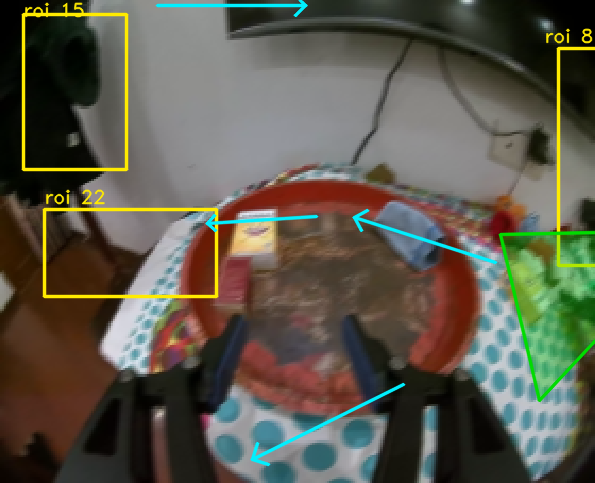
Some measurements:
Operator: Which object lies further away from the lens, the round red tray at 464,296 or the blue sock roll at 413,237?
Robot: blue sock roll
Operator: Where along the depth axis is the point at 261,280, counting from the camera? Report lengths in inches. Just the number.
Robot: 9.7
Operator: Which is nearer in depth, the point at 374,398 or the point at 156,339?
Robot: point at 374,398
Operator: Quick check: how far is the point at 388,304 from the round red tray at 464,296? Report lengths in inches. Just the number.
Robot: 3.4
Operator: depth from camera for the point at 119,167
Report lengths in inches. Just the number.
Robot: 26.7
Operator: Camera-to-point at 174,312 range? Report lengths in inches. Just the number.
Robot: 9.1
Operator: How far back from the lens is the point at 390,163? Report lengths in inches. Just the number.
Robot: 16.2
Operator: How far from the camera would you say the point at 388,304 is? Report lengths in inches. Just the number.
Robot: 8.5
